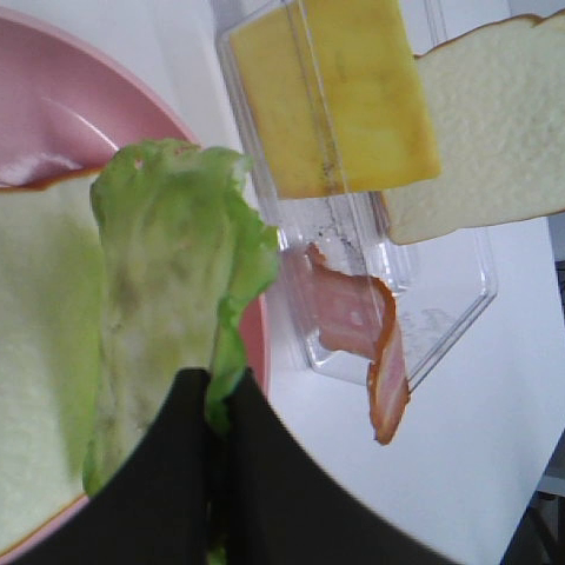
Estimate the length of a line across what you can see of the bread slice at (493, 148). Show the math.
Actual size ≈ 10.0 cm
Opposite edges: (469, 33), (508, 221)
Size in pixels = √((508 - 469)² + (221 - 33)²) = 192 px
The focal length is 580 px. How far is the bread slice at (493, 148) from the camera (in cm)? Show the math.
Depth = focal length × actual size / size in pixels = 580 × 10.0 / 192 = 30.2 cm
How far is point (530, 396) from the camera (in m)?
0.532
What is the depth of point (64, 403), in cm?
17.4
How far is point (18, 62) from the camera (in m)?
0.177
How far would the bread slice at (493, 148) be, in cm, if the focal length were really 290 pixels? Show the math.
Depth = focal length × actual size / size in pixels = 290 × 10.0 / 192 = 15.1 cm
